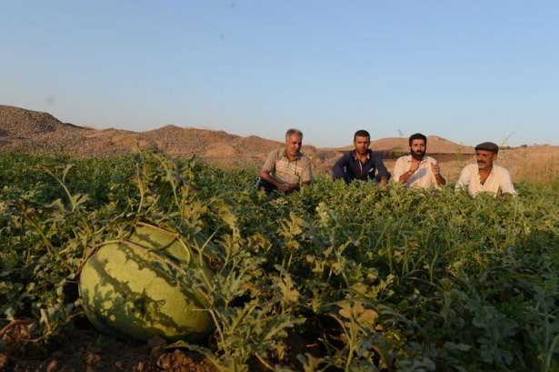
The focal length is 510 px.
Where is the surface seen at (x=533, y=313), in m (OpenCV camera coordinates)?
(1.05, 0.53, 2.10)

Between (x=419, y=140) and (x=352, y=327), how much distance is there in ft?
19.5

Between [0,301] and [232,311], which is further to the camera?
[0,301]

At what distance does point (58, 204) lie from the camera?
88.6 inches

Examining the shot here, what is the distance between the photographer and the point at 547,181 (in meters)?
13.8

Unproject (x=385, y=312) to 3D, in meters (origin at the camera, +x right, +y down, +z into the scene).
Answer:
(0.40, 0.47, 1.90)

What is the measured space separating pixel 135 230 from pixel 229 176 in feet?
20.9

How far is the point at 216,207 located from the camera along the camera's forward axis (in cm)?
237

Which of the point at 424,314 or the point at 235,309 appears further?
the point at 424,314

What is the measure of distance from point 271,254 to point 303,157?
545 centimetres

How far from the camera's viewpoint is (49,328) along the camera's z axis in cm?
201

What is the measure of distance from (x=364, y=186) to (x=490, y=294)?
3583mm

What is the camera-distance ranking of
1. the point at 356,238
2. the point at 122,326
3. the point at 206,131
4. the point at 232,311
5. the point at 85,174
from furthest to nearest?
the point at 206,131
the point at 85,174
the point at 356,238
the point at 122,326
the point at 232,311

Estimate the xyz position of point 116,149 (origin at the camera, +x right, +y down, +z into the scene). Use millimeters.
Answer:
(-6220, -1390, 19344)

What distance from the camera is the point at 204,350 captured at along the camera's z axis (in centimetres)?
175

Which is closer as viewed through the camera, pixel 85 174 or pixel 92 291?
pixel 92 291

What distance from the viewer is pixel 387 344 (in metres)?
1.85

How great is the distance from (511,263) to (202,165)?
24.5 ft

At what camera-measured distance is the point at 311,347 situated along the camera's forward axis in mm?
2215

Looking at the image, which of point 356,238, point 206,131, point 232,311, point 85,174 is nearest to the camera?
point 232,311

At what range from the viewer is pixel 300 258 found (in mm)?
2533

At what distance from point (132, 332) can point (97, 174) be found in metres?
4.99

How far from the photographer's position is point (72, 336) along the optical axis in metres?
2.14
